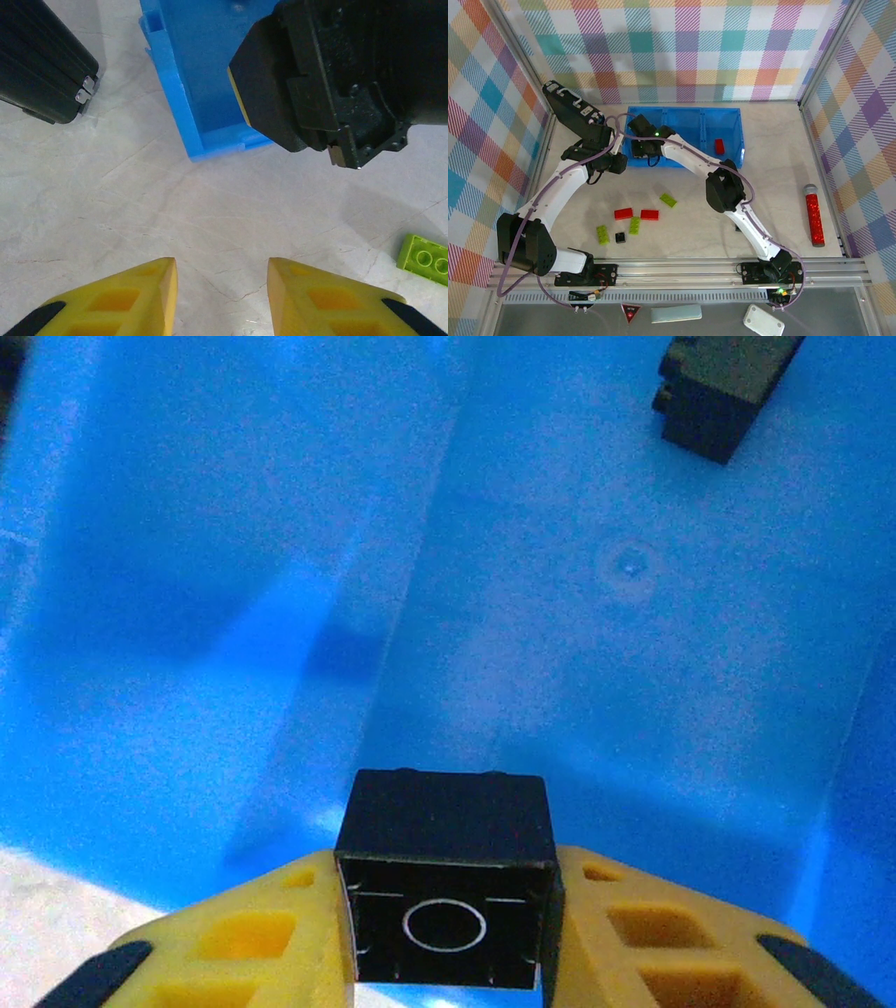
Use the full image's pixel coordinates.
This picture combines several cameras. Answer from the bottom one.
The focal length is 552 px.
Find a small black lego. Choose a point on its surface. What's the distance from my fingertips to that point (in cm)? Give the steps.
Where the fingertips would meet: pixel (450, 881), depth: about 9.3 cm
Small black lego: pixel (446, 889), depth: about 8.1 cm
Forward = object depth - fingertip depth = 8.1 - 9.3 = -1.2 cm
Right of the fingertips: about -0.1 cm
Down from the fingertips: about -0.3 cm
Distance = sqrt(forward^2 + right^2 + down^2) = sqrt((-1.2)^2 + (-0.1)^2 + (-0.3)^2) = 1.2 cm
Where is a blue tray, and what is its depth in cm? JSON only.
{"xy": [210, 546], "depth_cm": 9.3}
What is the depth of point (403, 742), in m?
0.167
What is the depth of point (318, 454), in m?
0.114
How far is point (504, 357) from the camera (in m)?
0.167
